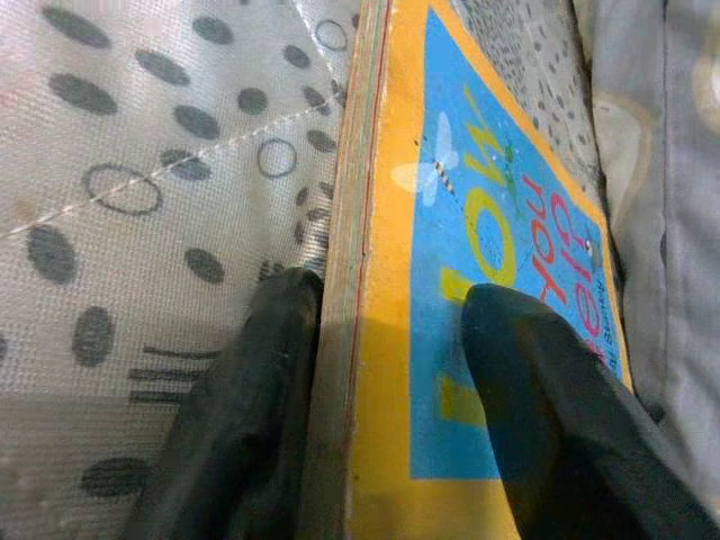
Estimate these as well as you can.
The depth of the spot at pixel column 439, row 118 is 13 centimetres.
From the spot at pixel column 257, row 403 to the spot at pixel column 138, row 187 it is 5 centimetres.
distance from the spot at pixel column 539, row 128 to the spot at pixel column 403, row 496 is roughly 22 centimetres
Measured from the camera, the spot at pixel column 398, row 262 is 10 centimetres away.
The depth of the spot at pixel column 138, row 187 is 8 centimetres.
